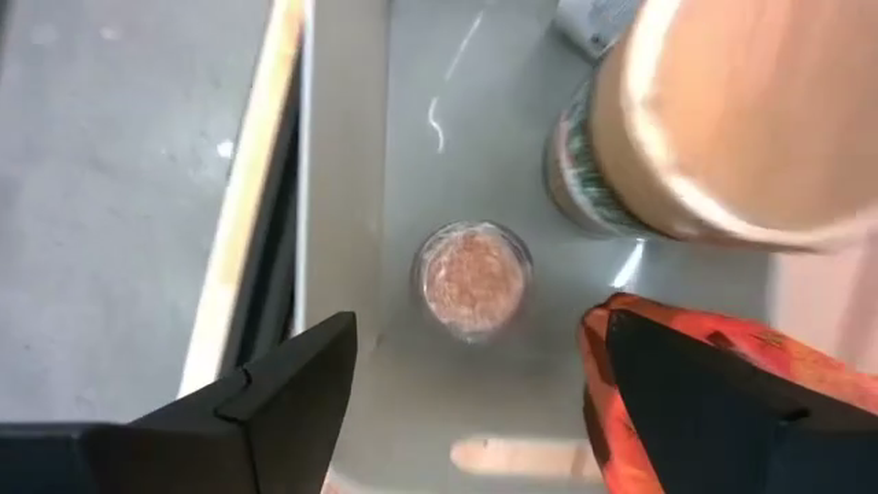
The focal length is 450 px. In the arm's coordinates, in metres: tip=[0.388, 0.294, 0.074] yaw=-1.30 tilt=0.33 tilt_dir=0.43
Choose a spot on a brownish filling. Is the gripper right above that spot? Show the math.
Brownish filling: pixel (472, 279)
Where the gripper would land: (478, 291)
Gap right in the image ≈ -0.002 m
Gap up in the image ≈ 0.005 m
Image right, in the arm's axes = (cos(yaw), sin(yaw)) = (cos(-1.30), sin(-1.30)) = (0.267, -0.964)
Image up, in the arm's axes = (-sin(yaw), cos(yaw)) = (0.964, 0.267)
Move = gap right * image right + gap up * image up = -0.002 * (0.267, -0.964) + 0.005 * (0.964, 0.267) = (0.004, 0.003) m
Target = tip + move = (0.388, 0.294) + (0.004, 0.003) = (0.392, 0.297) m
Length of the move = sqrt(0.004^2 + 0.003^2) = 0.005 m
Lined up (within 0.02 m)? 0.005 < 0.02, so yes
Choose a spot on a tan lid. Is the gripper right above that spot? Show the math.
Tan lid: pixel (726, 124)
Where the gripper would land: (478, 291)
Gap right in the image ≈ 0.039 m
Gap up in the image ≈ 0.041 m
Image right, in the arm's axes = (cos(yaw), sin(yaw)) = (cos(-1.30), sin(-1.30)) = (0.267, -0.964)
Image up, in the arm's axes = (-sin(yaw), cos(yaw)) = (0.964, 0.267)
Move = gap right * image right + gap up * image up = 0.039 * (0.267, -0.964) + 0.041 * (0.964, 0.267) = (0.050, -0.027) m
Target = tip + move = (0.388, 0.294) + (0.050, -0.027) = (0.438, 0.267) m
Length of the move = sqrt(0.050^2 + (-0.027)^2) = 0.057 m
Lined up (within 0.02 m)? 0.057 >= 0.02, so no
